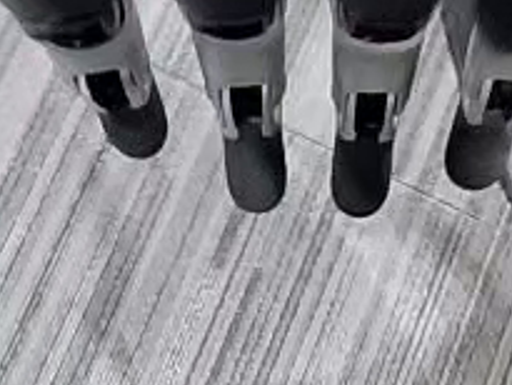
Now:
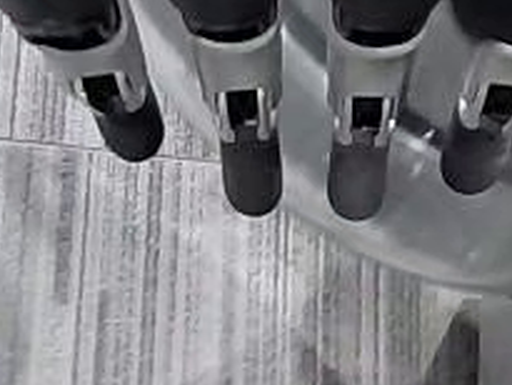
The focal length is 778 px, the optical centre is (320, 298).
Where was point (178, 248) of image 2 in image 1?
[340, 253]
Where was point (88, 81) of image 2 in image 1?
on the gripper
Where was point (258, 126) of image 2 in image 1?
on the gripper
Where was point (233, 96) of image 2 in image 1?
on the gripper
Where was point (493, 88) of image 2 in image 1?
on the gripper
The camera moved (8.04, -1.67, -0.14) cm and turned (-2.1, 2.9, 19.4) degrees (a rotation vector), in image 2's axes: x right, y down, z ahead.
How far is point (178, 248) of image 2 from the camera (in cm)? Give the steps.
In image 1: (340, 253)
Lens distortion: small
Corrected for the turn = (340, 253) rotated by (2.1, -2.9, -19.4) degrees = (280, 227)
Shift in x = 280 - 178 = 102 px
Pixels from centre = 280 - 320 = -40 px
Depth = (focal length * move right - pixels from centre * move ahead) / shift = (778 * 8.04 - (-40) * (-0.14)) / 102 = (6255.12 - 5.6) / 102 = 6249.52 / 102 = 61.3 cm
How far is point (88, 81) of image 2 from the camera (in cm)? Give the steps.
In image 1: it moves with the camera, so can't triangulate
Depth ≈ 15.0 cm
